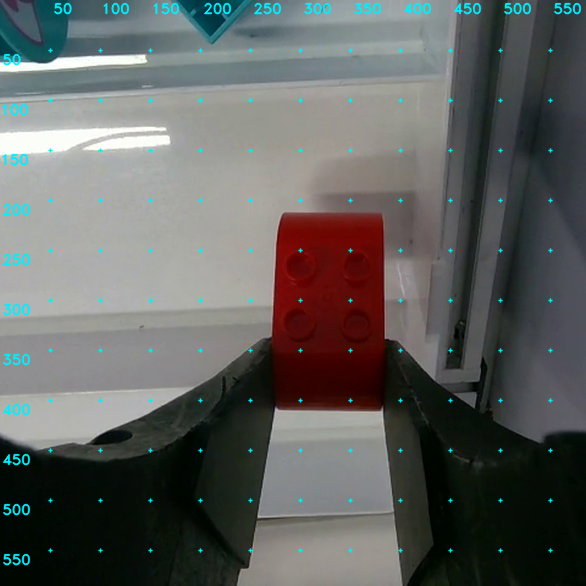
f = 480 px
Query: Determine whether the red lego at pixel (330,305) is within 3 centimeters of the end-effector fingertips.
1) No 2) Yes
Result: 2)
